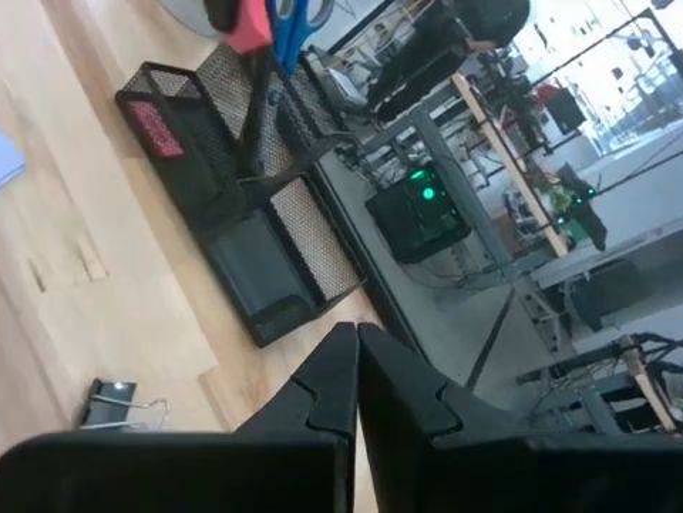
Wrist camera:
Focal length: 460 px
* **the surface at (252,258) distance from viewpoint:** 1.2 feet
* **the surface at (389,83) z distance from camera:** 10.5 feet
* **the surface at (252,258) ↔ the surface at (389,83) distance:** 10.2 feet
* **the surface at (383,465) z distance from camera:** 0.3 feet
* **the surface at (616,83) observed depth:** 10.3 feet
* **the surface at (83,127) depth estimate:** 0.9 feet
